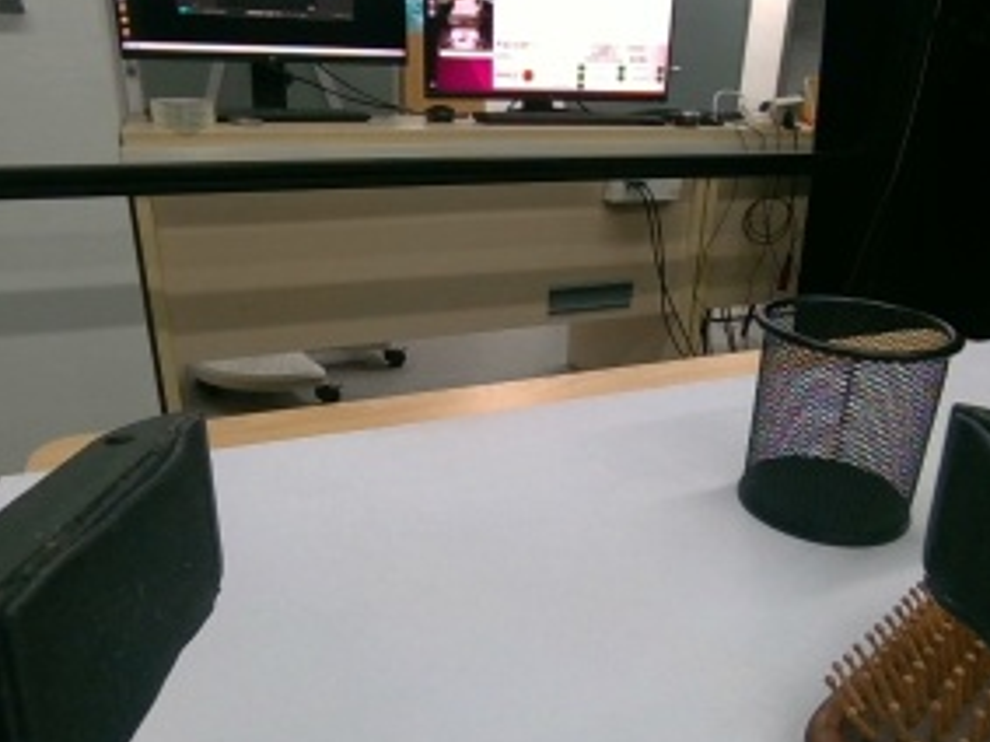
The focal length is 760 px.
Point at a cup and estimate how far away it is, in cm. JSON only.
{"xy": [851, 369], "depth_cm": 32.0}
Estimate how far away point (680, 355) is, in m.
1.834
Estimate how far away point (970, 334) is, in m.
1.551
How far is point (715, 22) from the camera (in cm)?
468.4
